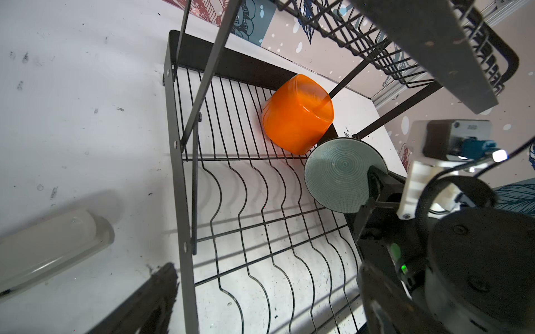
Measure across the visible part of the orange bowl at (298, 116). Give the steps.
Actual size ≈ 12.3 cm
Edges: (272, 141), (324, 89)
Apparent size = √((324 - 272)² + (141 - 89)²) = 74 px
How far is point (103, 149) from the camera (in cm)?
20.9
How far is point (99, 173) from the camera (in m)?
0.20
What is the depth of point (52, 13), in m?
0.24
